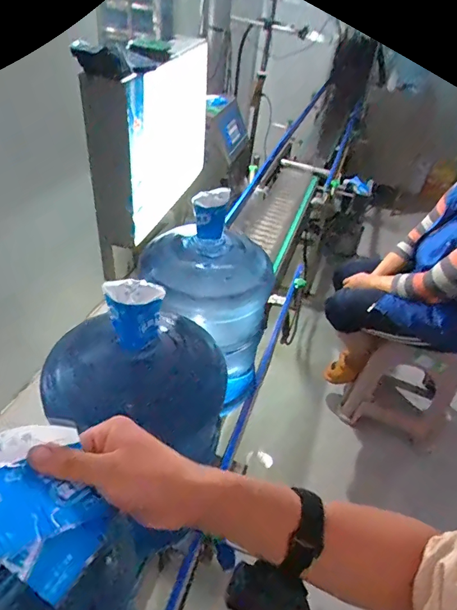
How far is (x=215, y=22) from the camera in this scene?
244.0cm

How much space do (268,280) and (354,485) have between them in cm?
144.7

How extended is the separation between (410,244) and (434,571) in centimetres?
154.4

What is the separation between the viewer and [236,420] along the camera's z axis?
996mm

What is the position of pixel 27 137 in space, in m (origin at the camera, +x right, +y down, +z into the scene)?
(-0.596, -0.497, 1.289)

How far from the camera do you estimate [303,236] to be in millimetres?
2381

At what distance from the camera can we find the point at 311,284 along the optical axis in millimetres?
2495

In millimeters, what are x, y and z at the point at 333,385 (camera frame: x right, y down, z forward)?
(477, 363, 1972)

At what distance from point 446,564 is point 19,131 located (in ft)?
4.646

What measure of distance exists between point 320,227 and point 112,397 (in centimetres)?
183.7

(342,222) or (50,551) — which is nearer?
(50,551)

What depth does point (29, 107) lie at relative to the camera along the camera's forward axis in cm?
123.7

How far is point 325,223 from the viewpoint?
87.75 inches

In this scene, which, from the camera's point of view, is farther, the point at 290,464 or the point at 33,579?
the point at 290,464

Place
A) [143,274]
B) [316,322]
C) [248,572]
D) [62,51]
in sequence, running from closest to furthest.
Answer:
[248,572], [143,274], [62,51], [316,322]

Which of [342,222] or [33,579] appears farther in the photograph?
[342,222]

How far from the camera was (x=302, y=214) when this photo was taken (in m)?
2.135

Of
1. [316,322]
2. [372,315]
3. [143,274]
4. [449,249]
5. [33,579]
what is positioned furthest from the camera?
[316,322]

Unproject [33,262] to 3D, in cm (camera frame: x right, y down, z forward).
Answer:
(-68.0, -15.0, 152.0)

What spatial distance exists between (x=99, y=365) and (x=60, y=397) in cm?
6.7

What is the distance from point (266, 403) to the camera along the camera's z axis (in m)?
2.031

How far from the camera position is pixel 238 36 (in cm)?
242.1

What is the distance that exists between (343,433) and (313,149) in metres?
1.675
